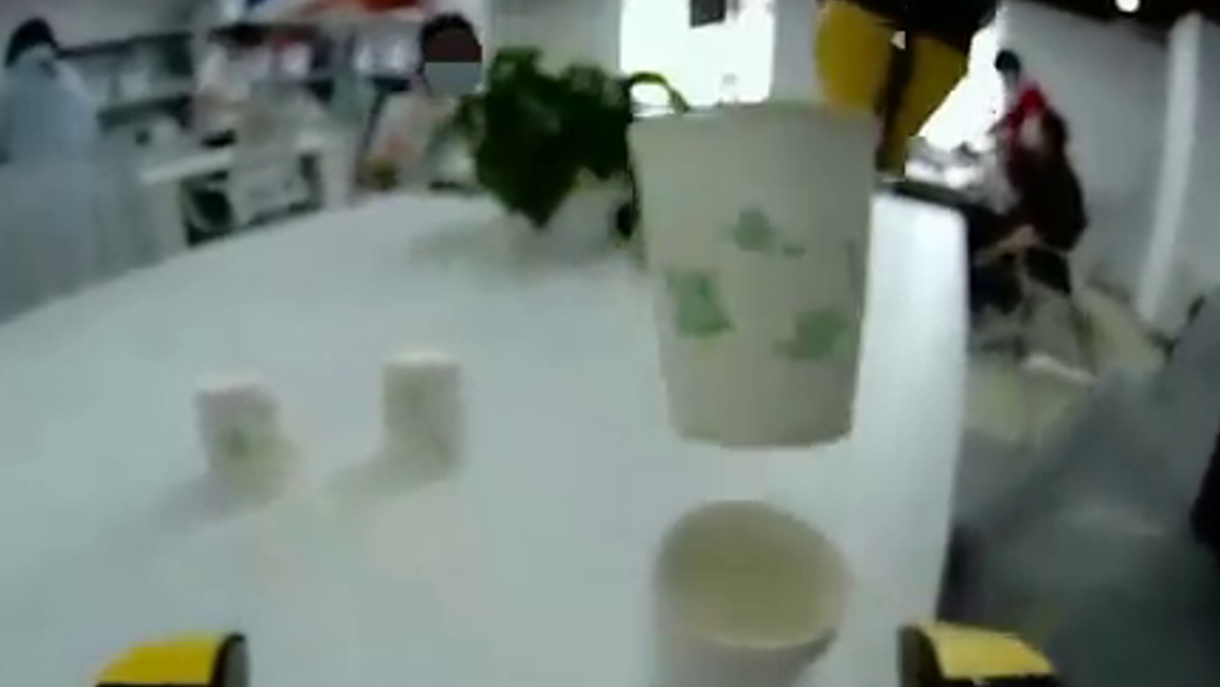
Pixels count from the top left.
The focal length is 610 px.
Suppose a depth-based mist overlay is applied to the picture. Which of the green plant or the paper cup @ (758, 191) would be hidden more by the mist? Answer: The green plant.
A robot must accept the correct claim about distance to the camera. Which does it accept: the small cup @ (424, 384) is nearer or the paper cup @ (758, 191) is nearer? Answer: The paper cup is nearer.
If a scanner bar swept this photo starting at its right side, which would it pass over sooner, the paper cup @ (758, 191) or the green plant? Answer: The paper cup.
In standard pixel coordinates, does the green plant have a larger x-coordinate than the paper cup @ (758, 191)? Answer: No.
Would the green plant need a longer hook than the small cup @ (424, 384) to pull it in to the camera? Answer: Yes.
